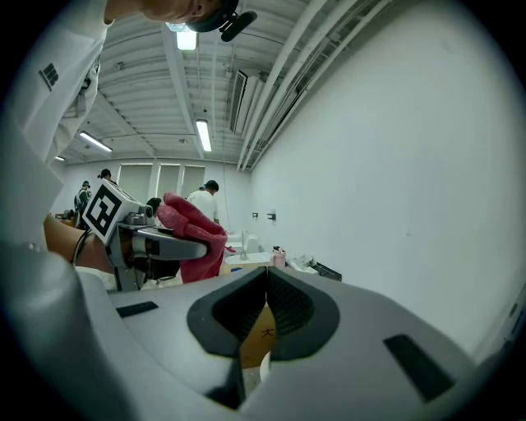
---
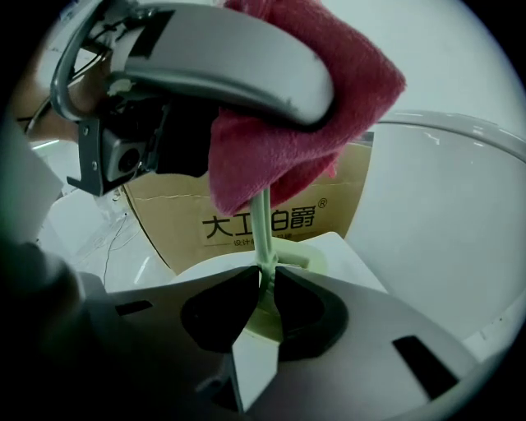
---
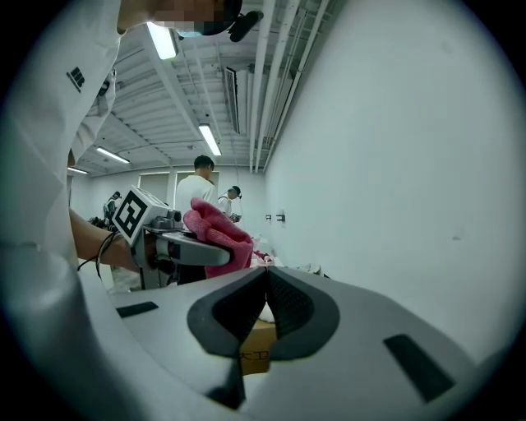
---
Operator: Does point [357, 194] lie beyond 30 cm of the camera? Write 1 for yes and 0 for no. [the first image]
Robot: 1
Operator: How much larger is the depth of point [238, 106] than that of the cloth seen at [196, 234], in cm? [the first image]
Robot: approximately 137.3 cm
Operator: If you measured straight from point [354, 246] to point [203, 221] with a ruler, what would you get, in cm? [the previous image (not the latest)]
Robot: approximately 44.1 cm
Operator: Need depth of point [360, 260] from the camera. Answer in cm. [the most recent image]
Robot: approximately 49.2 cm
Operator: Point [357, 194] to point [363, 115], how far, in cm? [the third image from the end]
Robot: approximately 59.0 cm
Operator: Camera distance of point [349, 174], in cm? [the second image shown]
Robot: approximately 34.8 cm
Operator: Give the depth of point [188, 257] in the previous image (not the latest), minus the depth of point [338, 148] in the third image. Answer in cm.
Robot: -26.0 cm
